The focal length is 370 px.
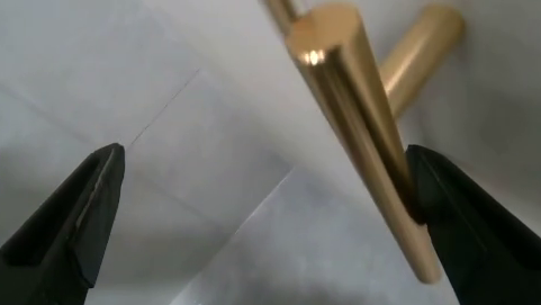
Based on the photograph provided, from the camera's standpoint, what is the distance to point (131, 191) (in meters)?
0.66

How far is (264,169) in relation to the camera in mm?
825

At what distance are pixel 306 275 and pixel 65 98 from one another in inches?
21.03

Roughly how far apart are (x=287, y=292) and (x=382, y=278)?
0.18 metres

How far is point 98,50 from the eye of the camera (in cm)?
50.8

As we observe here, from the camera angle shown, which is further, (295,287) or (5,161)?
(295,287)

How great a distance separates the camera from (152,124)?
623 mm

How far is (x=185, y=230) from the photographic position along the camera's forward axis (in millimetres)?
791

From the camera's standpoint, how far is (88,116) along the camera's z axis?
548mm

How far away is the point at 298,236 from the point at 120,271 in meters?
0.38

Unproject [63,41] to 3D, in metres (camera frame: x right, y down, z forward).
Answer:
(-0.279, -0.150, 0.477)

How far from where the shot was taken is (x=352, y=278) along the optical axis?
692 millimetres

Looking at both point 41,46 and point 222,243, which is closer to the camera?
point 41,46

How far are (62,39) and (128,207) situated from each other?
328 mm

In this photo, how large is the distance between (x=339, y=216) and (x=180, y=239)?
1.130 ft

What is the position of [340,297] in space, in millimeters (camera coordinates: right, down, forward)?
(127, 268, 683)

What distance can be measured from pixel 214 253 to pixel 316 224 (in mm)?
254

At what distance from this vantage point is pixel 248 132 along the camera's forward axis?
2.495ft

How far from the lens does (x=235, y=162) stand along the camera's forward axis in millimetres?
774

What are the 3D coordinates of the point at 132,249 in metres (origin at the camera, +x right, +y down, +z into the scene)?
(-0.285, 0.199, 0.730)
